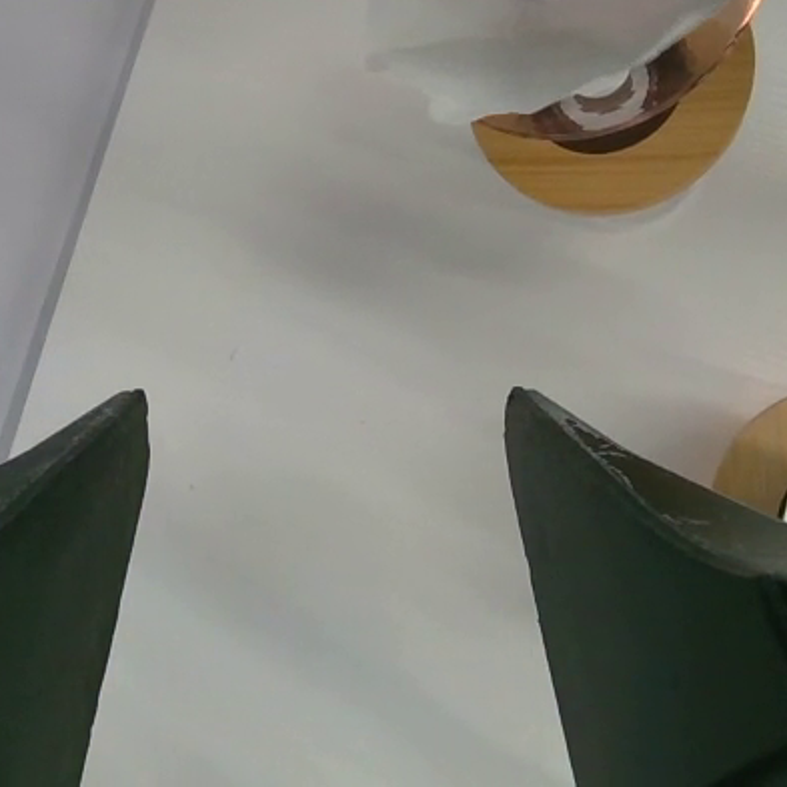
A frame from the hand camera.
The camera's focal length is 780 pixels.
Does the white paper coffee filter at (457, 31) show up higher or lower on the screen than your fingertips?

In the photo, the white paper coffee filter at (457, 31) appears higher than the fingertips.

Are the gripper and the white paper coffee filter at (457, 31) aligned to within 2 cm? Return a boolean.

false

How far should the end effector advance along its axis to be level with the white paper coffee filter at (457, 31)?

13.9 cm or so.

